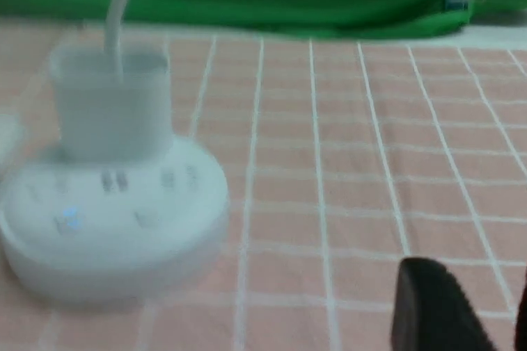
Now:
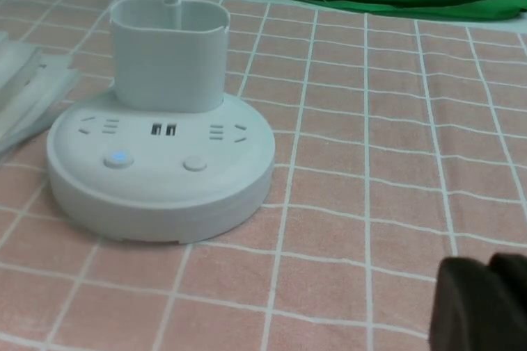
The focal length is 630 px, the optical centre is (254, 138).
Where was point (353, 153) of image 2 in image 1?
[307, 185]
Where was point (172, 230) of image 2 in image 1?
[132, 288]
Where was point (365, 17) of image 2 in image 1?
[310, 44]
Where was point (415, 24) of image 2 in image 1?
[359, 47]
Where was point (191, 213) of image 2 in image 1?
[148, 269]
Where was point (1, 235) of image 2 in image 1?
out of view
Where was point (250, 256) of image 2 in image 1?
[212, 305]
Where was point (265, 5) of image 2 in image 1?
[210, 40]
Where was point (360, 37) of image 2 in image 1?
[306, 64]
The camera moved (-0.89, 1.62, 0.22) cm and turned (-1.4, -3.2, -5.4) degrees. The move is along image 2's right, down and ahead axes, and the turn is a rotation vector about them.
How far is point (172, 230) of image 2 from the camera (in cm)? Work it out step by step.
Same point in image 1: (132, 288)
Lens distortion: small
Without the rotation = (132, 288) rotated by (1.4, 3.2, 5.4) degrees = (156, 260)
Parallax in y = 260 − 230 = 30 px
Pixels from centre = 260 − 138 = 122 px
Depth = (focal length × move down − pixels from centre × move ahead) / parallax = (630 × 1.62 − 122 × 0.22) / 30 = (1020.6 − 26.84) / 30 = 993.76 / 30 = 33.1 cm
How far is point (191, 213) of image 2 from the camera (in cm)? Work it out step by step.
Same point in image 1: (148, 269)
Lens distortion: small
Without the rotation = (148, 269) rotated by (1.4, 3.2, 5.4) degrees = (173, 243)
Parallax in y = 243 − 213 = 30 px
Pixels from centre = 243 − 138 = 105 px
Depth = (focal length × move down − pixels from centre × move ahead) / parallax = (630 × 1.62 − 105 × 0.22) / 30 = (1020.6 − 23.1) / 30 = 997.5 / 30 = 33.2 cm
